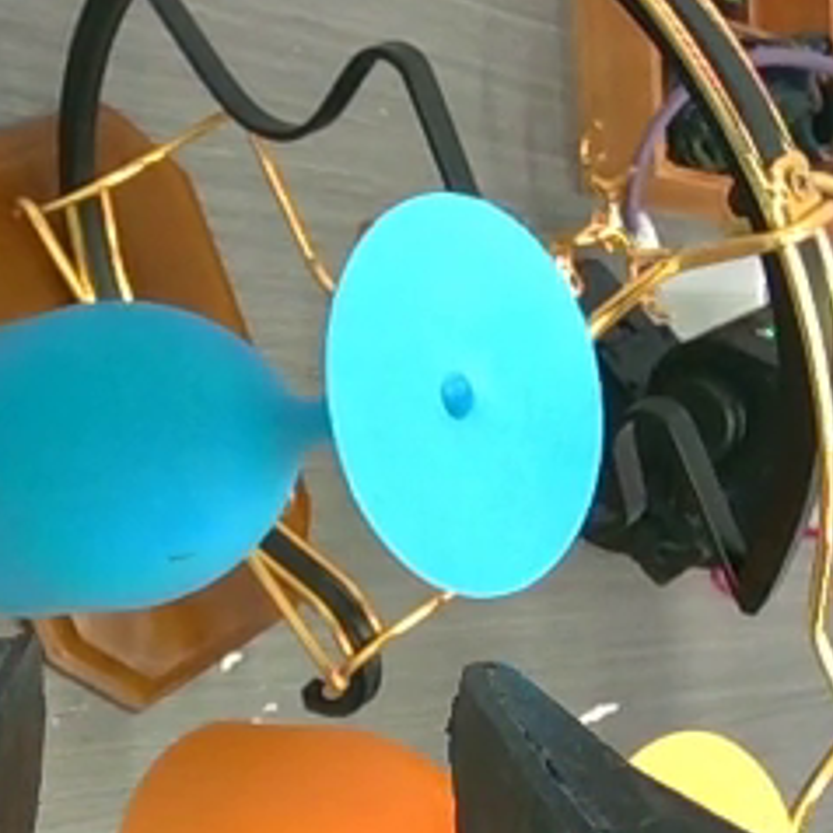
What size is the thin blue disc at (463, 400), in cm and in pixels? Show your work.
True size ≈ 7.3 cm
Endpoints: (463, 197), (463, 593)
Size in the image = 593 - 197 = 396 px
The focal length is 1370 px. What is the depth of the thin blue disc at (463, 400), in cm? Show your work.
Depth = focal length · true size / size in the image = 1370 · 7.3 / 396 = 25.3 cm
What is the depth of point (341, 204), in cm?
60.3
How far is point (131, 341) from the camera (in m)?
0.31
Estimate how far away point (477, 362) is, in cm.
25.7
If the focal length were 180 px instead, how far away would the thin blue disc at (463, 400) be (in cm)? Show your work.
Depth = focal length · true size / size in the image = 180 · 7.3 / 396 = 3.3 cm
